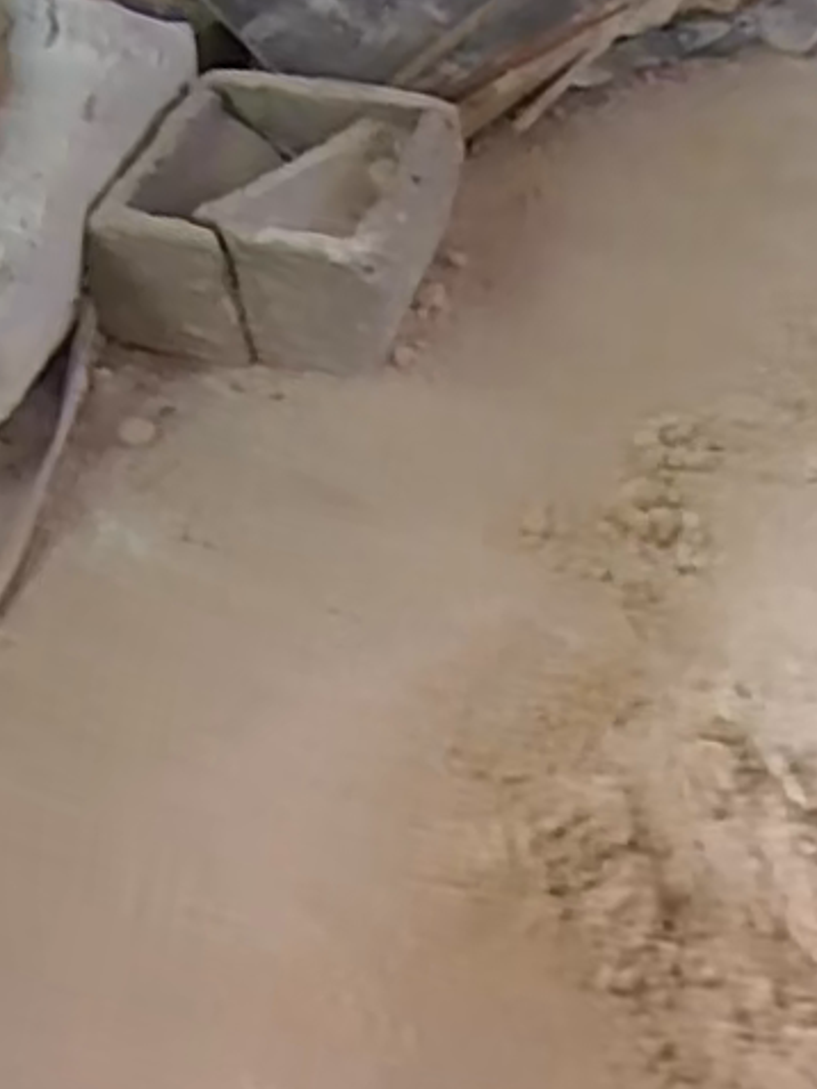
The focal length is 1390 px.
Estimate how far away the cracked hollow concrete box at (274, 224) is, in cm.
94.6
